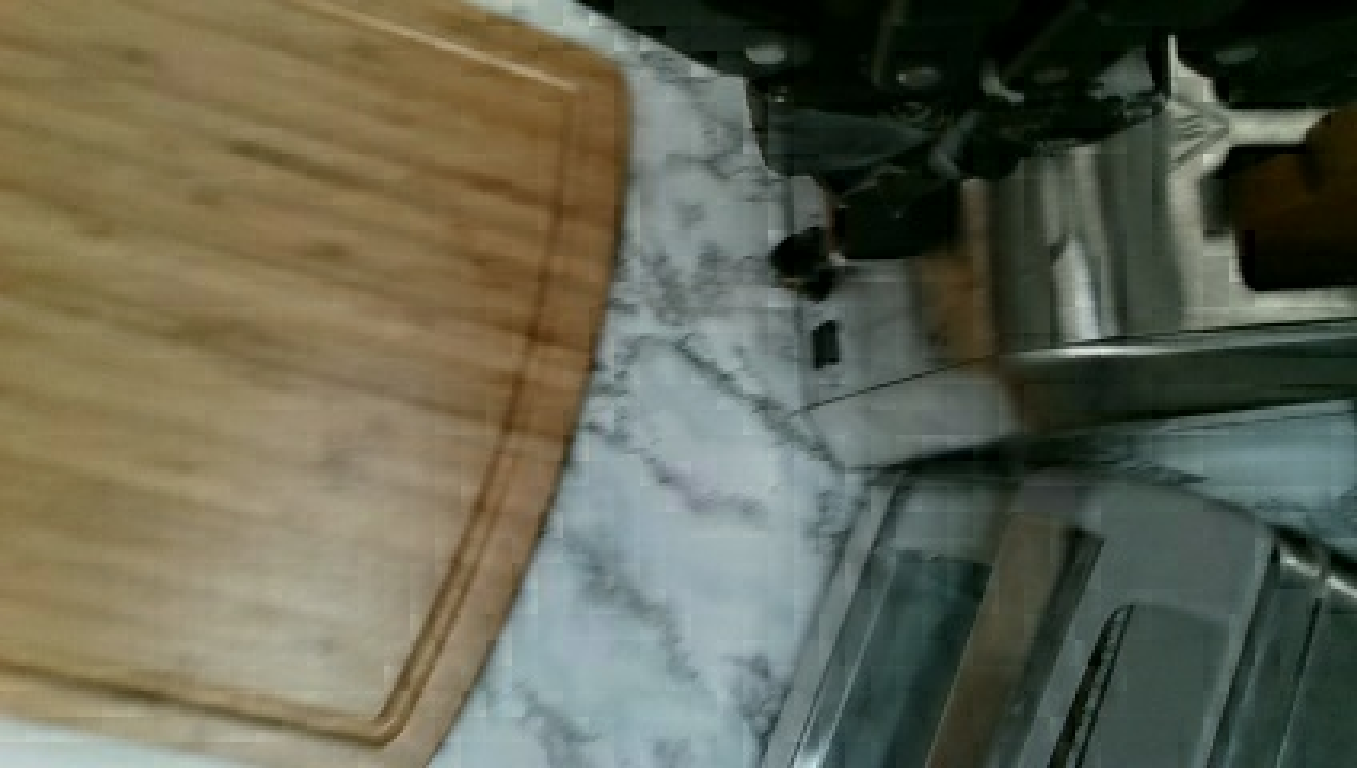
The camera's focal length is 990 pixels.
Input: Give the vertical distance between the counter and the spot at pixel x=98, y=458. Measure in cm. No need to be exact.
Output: 2 cm
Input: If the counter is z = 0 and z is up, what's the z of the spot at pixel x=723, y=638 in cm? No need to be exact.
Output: 0 cm
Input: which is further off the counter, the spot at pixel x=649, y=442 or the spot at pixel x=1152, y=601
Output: the spot at pixel x=1152, y=601
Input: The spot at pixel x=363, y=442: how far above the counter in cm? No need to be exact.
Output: 2 cm
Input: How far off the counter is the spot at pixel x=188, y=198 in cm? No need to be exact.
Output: 2 cm
